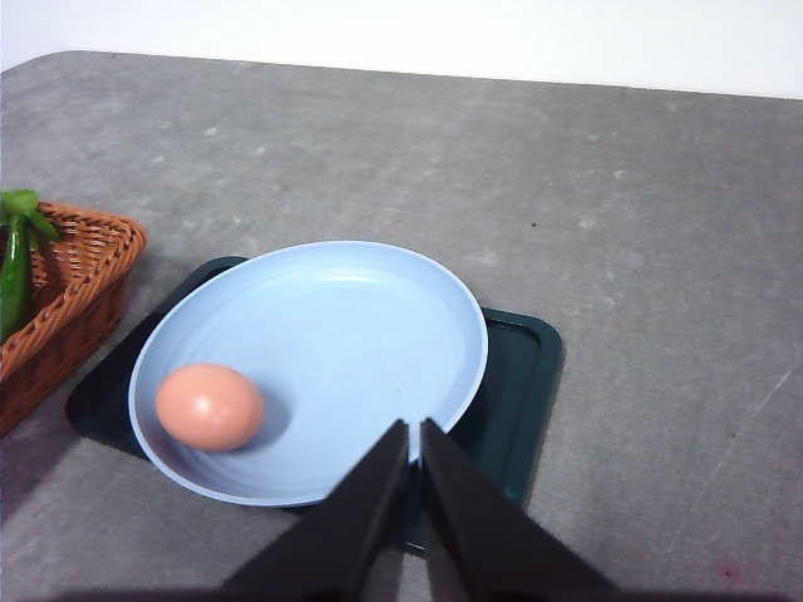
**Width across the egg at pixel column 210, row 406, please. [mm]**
53

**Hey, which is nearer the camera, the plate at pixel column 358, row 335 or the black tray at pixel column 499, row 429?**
black tray

